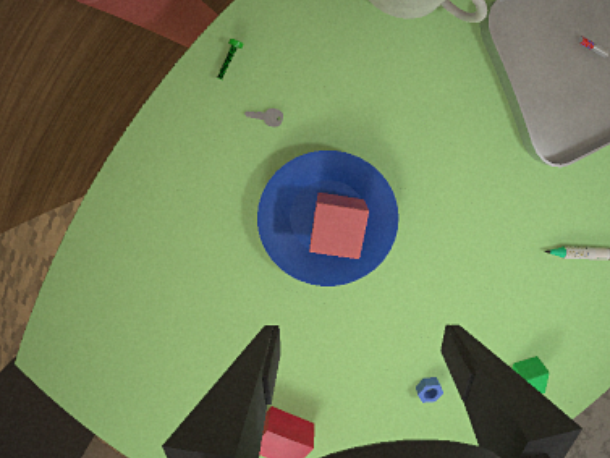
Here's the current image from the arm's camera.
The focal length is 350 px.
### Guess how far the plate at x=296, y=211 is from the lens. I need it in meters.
about 0.367 meters

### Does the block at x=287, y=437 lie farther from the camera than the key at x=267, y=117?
yes

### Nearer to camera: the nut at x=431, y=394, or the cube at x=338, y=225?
the cube

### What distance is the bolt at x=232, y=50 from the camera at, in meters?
about 0.316 meters

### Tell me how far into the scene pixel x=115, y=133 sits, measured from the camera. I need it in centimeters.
about 91.7 centimeters

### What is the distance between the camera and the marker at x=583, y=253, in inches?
about 13.6 inches

